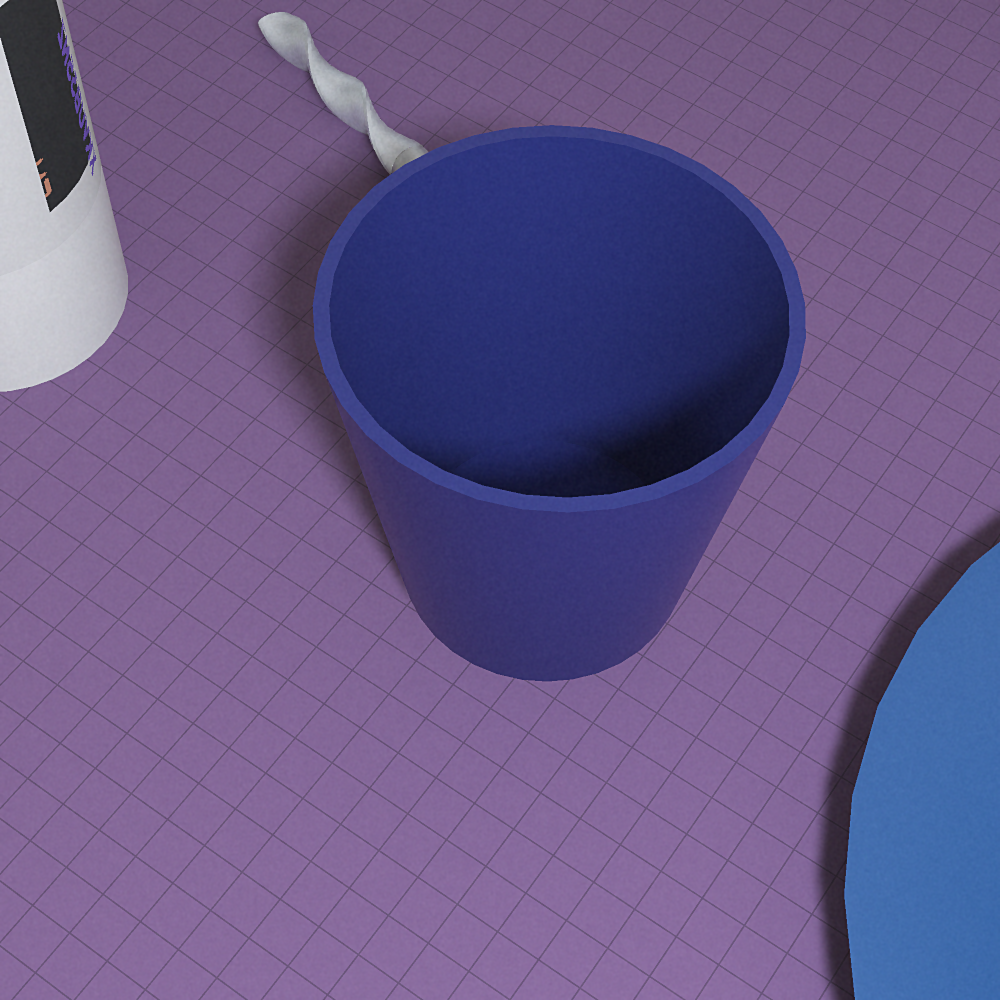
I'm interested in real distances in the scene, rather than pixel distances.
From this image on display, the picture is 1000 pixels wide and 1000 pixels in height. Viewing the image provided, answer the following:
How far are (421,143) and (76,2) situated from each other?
10.9 centimetres

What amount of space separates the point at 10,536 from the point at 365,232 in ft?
0.39

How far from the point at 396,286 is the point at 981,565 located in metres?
0.14

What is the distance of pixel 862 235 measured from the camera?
1.521ft

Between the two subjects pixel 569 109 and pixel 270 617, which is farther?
pixel 569 109

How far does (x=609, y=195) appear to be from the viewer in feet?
1.21

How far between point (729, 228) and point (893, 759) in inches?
4.30

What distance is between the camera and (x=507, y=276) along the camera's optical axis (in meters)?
0.39

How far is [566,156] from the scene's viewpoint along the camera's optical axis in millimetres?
363

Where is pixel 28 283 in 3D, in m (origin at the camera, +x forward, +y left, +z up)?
(0.407, 0.104, 0.048)

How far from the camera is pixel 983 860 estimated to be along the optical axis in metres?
0.36

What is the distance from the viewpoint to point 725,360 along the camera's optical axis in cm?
37.0

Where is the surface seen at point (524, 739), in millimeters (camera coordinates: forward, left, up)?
(386, -5, -50)

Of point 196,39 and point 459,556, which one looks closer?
point 459,556

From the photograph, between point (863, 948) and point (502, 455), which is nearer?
point (863, 948)

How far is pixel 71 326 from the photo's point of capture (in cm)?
42.7

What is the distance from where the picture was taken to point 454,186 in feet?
1.19
